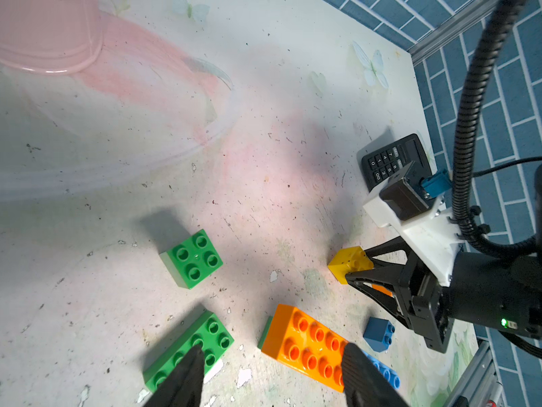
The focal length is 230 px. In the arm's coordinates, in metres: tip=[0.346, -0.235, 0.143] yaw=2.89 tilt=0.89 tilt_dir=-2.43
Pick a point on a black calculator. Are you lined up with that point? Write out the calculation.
Black calculator: pixel (391, 159)
Going straight down, the gripper lands at: (187, 309)
Gap right in the picture ≈ 0.322 m
Gap up in the picture ≈ 0.210 m
Picture right, in the arm's axes = (cos(yaw), sin(yaw)) = (cos(2.89), sin(2.89)) = (-0.969, 0.249)
Picture up, in the arm's axes = (-sin(yaw), cos(yaw)) = (-0.249, -0.969)
Move = gap right × picture right + gap up × picture up = 0.322 × (-0.969, 0.249) + 0.210 × (-0.249, -0.969) = (-0.364, -0.123) m
Goal = tip + move = (0.346, -0.235) + (-0.364, -0.123) = (-0.018, -0.358) m
Distance to move = √((-0.364)² + (-0.123)²) = 0.384 m
Lined up (within 0.02 m)? 0.384 ≥ 0.02, so no
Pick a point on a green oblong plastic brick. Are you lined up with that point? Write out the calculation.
Green oblong plastic brick: pixel (193, 338)
Going straight down, the gripper lands at: (187, 309)
Gap right in the picture ≈ 0.002 m
Gap up in the picture ≈ -0.018 m
Picture right, in the arm's axes = (cos(yaw), sin(yaw)) = (cos(2.89), sin(2.89)) = (-0.969, 0.249)
Picture up, in the arm's axes = (-sin(yaw), cos(yaw)) = (-0.249, -0.969)
Move = gap right × picture right + gap up × picture up = 0.002 × (-0.969, 0.249) + (-0.018) × (-0.249, -0.969) = (0.003, 0.018) m
Goal = tip + move = (0.346, -0.235) + (0.003, 0.018) = (0.349, -0.217) m
Distance to move = √(0.003² + 0.018²) = 0.018 m
Lined up (within 0.02 m)? 0.018 < 0.02, so yes
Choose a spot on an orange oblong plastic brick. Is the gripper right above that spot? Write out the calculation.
Orange oblong plastic brick: pixel (305, 344)
Going straight down, the gripper lands at: (187, 309)
Gap right in the picture ≈ 0.047 m
Gap up in the picture ≈ -0.013 m
Picture right, in the arm's axes = (cos(yaw), sin(yaw)) = (cos(2.89), sin(2.89)) = (-0.969, 0.249)
Picture up, in the arm's axes = (-sin(yaw), cos(yaw)) = (-0.249, -0.969)
Move = gap right × picture right + gap up × picture up = 0.047 × (-0.969, 0.249) + (-0.013) × (-0.249, -0.969) = (-0.042, 0.024) m
Goal = tip + move = (0.346, -0.235) + (-0.042, 0.024) = (0.304, -0.211) m
Distance to move = √((-0.042)² + 0.024²) = 0.048 m
Lined up (within 0.02 m)? 0.048 ≥ 0.02, so no
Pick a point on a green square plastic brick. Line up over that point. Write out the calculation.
Green square plastic brick: pixel (193, 259)
Going straight down, the gripper lands at: (187, 309)
Gap right in the picture ≈ -0.009 m, ignoring height (the point only appears right of the landing spot because of the viewpoint)
Gap up in the picture ≈ 0.038 m
Picture right, in the arm's axes = (cos(yaw), sin(yaw)) = (cos(2.89), sin(2.89)) = (-0.969, 0.249)
Picture up, in the arm's axes = (-sin(yaw), cos(yaw)) = (-0.249, -0.969)
Move = gap right × picture right + gap up × picture up = -0.009 × (-0.969, 0.249) + 0.038 × (-0.249, -0.969) = (-0.001, -0.039) m
Goal = tip + move = (0.346, -0.235) + (-0.001, -0.039) = (0.345, -0.274) m
Distance to move = √((-0.001)² + (-0.039)²) = 0.039 m
Lined up before the move (within 0.02 m)? 0.039 ≥ 0.02, so no
